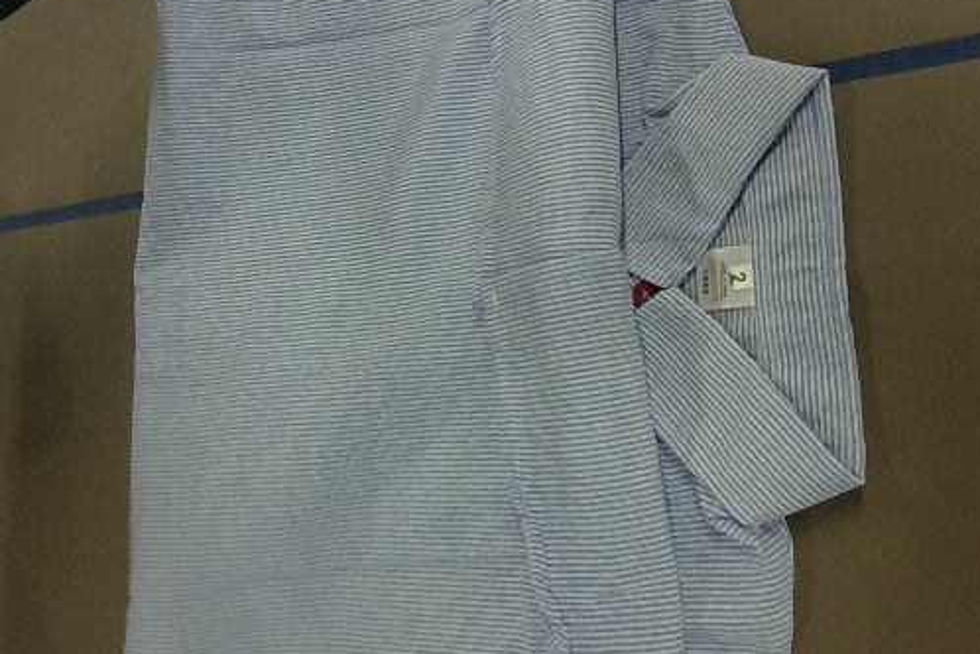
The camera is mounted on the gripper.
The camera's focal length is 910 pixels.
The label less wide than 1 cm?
No

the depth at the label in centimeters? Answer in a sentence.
That's 37.0 cm.

